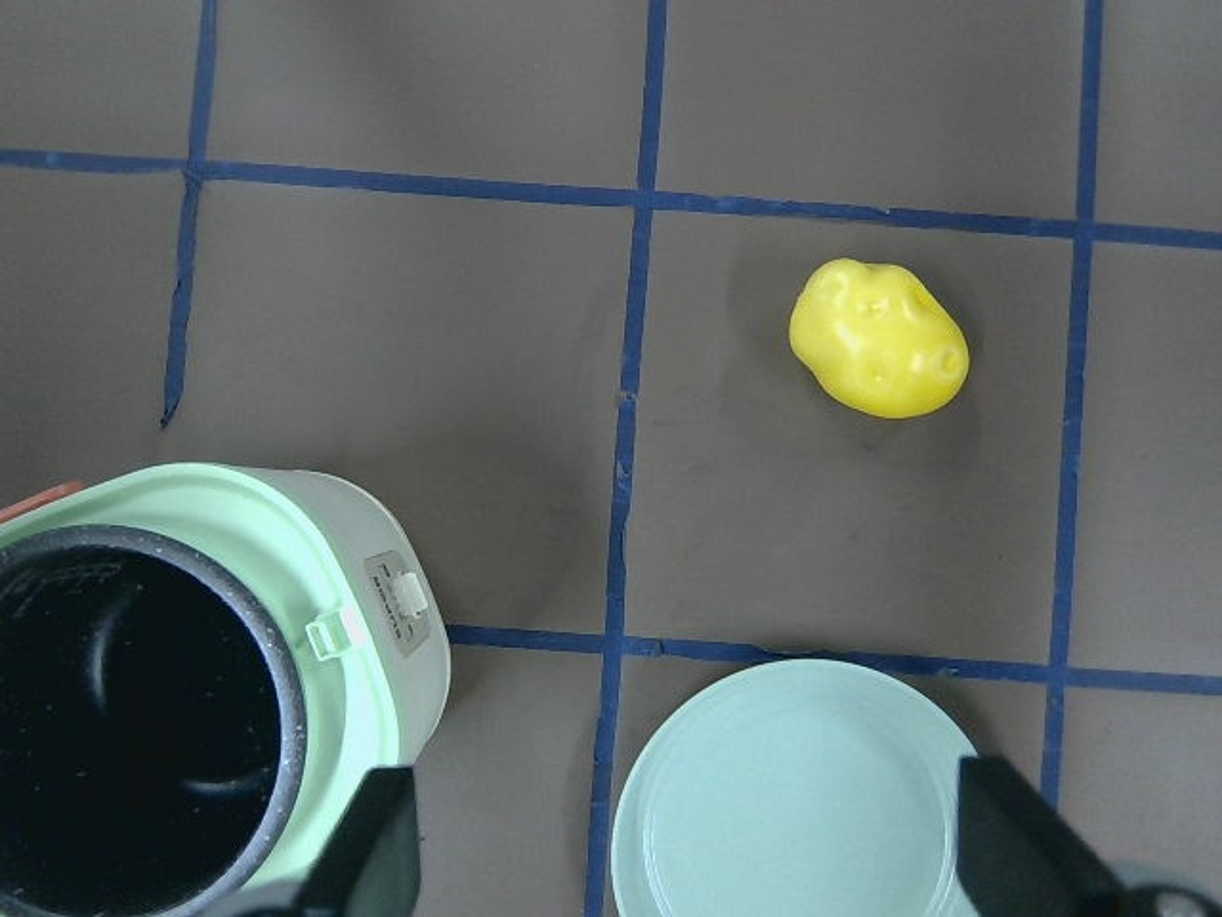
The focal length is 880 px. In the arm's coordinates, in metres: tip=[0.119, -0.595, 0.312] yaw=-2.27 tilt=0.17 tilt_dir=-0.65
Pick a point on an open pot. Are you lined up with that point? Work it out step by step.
Open pot: pixel (136, 726)
Spot straight below the gripper: (646, 609)
Offset right in the picture ≈ -0.242 m
Offset up in the picture ≈ -0.045 m
Picture right, in the arm's axes = (cos(yaw), sin(yaw)) = (cos(-2.27), sin(-2.27)) = (-0.644, -0.765)
Picture up, in the arm's axes = (-sin(yaw), cos(yaw)) = (0.765, -0.644)
Move = offset right · picture right + offset up · picture up = -0.242 · (-0.644, -0.765) + (-0.045) · (0.765, -0.644) = (0.121, 0.214) m
Target = tip + move = (0.119, -0.595) + (0.121, 0.214) = (0.240, -0.381) m
Distance to move = √(0.121² + 0.214²) = 0.246 m
Lined up (within 0.02 m)? 0.246 ≥ 0.02, so no
